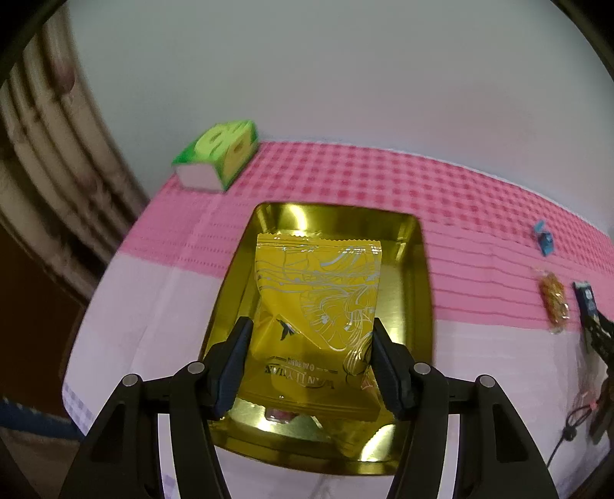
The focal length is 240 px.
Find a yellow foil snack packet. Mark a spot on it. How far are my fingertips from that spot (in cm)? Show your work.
Where the fingertips would meet: pixel (306, 320), depth ≈ 13.1 cm
Yellow foil snack packet: pixel (319, 292), depth ≈ 10.3 cm
Forward = object depth - fingertip depth = 10.3 - 13.1 = -2.8 cm
Right of the fingertips ≈ 0.5 cm
Down from the fingertips ≈ -2.0 cm
Distance = sqrt(forward^2 + right^2 + down^2) = sqrt((-2.8)^2 + 0.5^2 + (-2.0)^2) = 3.5 cm
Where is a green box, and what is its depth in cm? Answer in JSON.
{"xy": [217, 156], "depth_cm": 30.3}
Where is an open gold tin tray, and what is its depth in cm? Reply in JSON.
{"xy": [420, 276], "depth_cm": 20.5}
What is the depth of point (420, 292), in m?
0.203
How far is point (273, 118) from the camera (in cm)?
38.4
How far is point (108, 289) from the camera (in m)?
0.259
